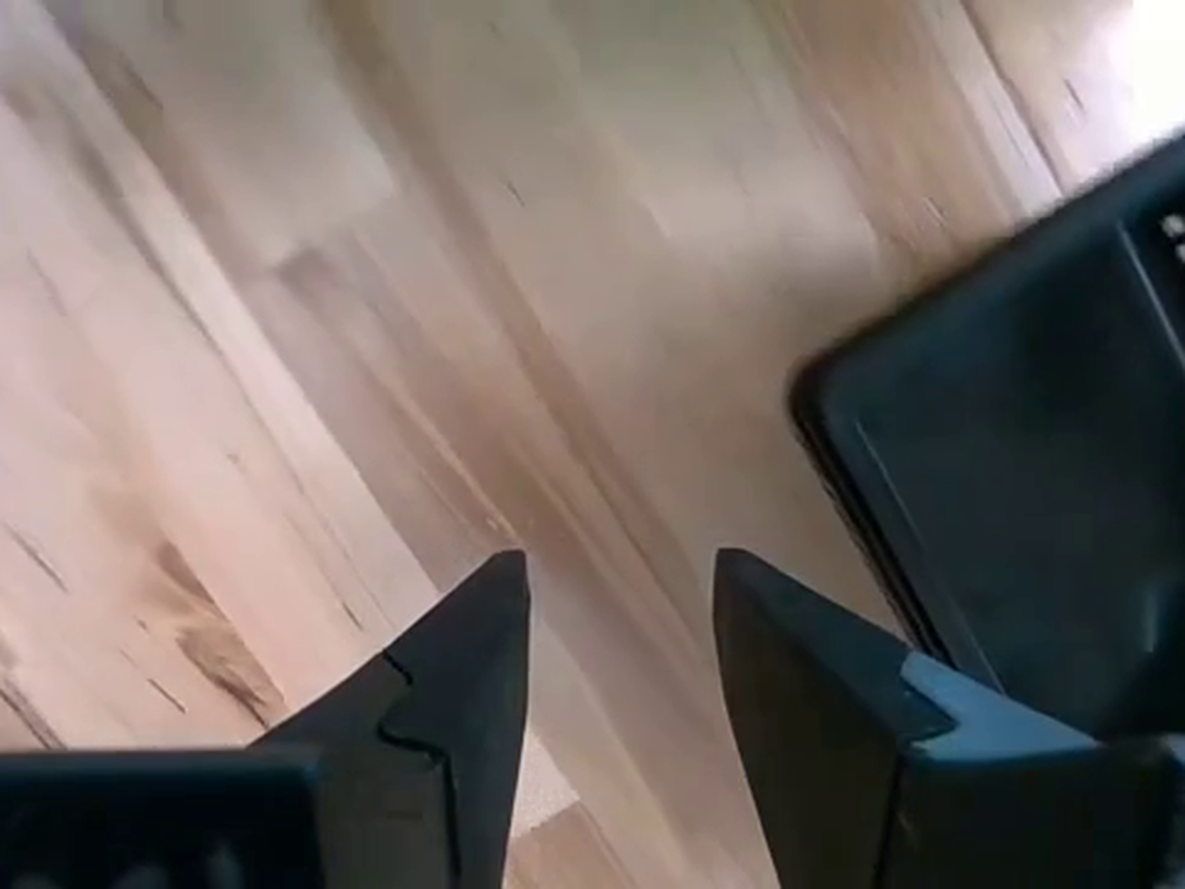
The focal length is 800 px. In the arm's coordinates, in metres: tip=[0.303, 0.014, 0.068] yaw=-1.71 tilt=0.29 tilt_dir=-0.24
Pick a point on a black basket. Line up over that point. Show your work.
Black basket: pixel (1134, 470)
Where the gripper would land: (583, 502)
Error right in the picture ≈ 0.138 m
Error up in the picture ≈ 0.007 m
Picture right, in the arm's axes = (cos(yaw), sin(yaw)) = (cos(-1.71), sin(-1.71)) = (-0.139, -0.990)
Picture up, in the arm's axes = (-sin(yaw), cos(yaw)) = (0.990, -0.139)
Move = error right * picture right + error up * picture up = 0.138 * (-0.139, -0.990) + 0.007 * (0.990, -0.139) = (-0.012, -0.138) m
New position = tip + move = (0.303, 0.014) + (-0.012, -0.138) = (0.291, -0.124) m
Length of the move = sqrt((-0.012)^2 + (-0.138)^2) = 0.139 m
Lined up before moving (within 0.02 m)? 0.139 >= 0.02, so no
